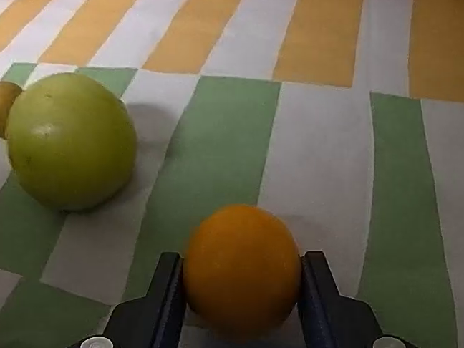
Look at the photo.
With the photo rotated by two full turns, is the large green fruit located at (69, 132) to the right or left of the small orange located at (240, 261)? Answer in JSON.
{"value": "left"}
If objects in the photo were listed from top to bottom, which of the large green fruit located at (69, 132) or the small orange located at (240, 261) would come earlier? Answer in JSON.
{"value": "the large green fruit"}
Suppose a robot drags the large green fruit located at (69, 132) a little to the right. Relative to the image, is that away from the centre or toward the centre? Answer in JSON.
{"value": "toward the centre"}
